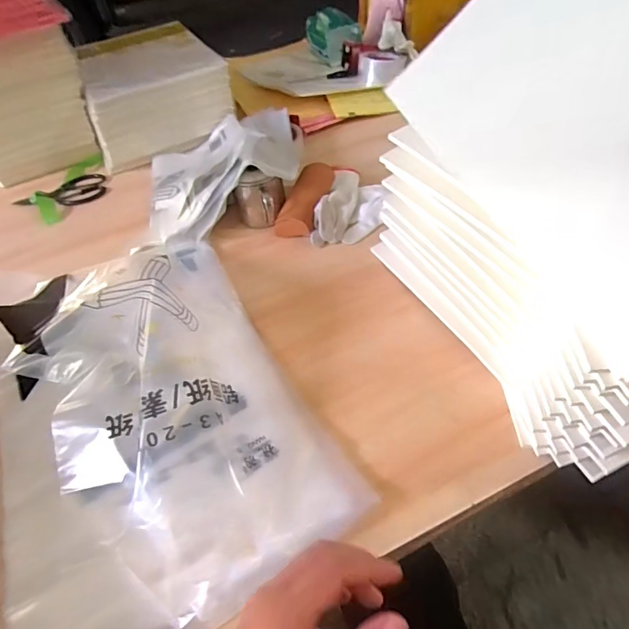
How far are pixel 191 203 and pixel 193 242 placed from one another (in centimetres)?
6.1

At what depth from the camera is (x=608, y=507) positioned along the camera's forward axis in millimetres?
1103

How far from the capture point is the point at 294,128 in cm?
87.0

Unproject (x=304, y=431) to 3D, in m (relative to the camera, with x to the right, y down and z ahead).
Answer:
(-0.011, 0.129, 0.508)

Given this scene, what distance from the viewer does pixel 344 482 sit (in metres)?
0.464

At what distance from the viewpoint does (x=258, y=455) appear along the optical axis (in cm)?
48.5

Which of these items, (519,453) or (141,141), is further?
(141,141)

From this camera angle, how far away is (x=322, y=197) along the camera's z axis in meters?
0.732

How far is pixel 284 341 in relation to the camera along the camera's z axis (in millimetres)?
582

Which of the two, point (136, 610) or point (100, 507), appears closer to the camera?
point (136, 610)

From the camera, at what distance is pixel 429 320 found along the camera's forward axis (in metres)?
0.593

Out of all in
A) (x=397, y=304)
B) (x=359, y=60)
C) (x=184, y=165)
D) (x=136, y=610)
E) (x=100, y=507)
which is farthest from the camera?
(x=359, y=60)

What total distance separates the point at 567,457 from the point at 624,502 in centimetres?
87.9

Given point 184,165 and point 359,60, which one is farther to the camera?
point 359,60

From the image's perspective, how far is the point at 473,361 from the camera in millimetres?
547

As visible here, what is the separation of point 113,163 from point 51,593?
72.9 centimetres

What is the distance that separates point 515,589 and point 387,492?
82.7 cm

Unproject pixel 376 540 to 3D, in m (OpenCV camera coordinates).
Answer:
(0.059, 0.212, 0.429)

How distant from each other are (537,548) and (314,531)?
910 millimetres

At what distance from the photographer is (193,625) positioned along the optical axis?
396 mm

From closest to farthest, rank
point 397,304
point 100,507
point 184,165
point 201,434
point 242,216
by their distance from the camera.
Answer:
point 100,507 < point 201,434 < point 397,304 < point 242,216 < point 184,165

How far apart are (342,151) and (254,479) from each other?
2.110ft

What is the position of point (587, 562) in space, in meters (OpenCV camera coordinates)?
(0.630, 0.572, 1.056)
